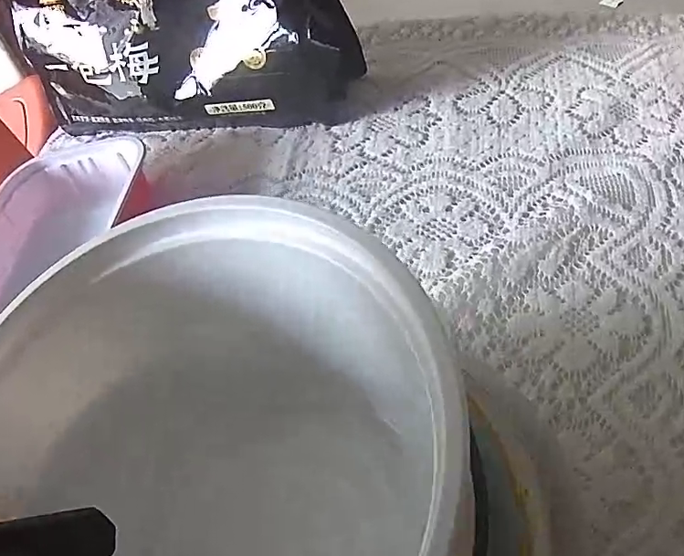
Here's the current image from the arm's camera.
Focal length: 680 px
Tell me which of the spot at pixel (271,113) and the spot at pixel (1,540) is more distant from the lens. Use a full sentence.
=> Measured from the camera, the farther of the spot at pixel (271,113) and the spot at pixel (1,540) is the spot at pixel (271,113).
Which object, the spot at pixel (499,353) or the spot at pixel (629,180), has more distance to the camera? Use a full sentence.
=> In this photo, of the spot at pixel (499,353) and the spot at pixel (629,180), the more distant one is the spot at pixel (629,180).
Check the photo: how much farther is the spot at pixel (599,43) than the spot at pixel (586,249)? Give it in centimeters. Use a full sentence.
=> Along the optical axis, the spot at pixel (599,43) lies beyond the spot at pixel (586,249) by 10.8 cm.
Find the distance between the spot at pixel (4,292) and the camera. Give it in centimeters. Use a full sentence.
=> Seen from the camera, the spot at pixel (4,292) lies at a depth of 40.0 cm.
